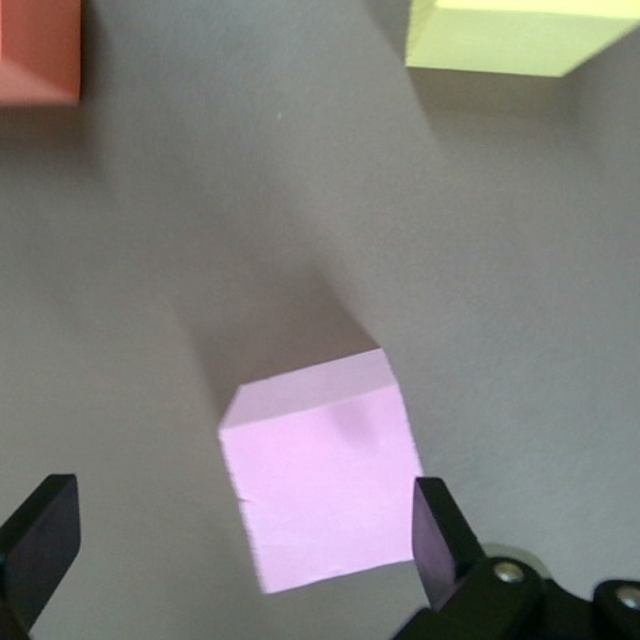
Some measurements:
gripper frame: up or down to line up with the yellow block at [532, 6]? Shift up.
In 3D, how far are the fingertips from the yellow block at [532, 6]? 17.0 cm in a straight line.
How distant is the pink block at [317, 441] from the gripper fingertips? I'd put it at 3.0 cm.
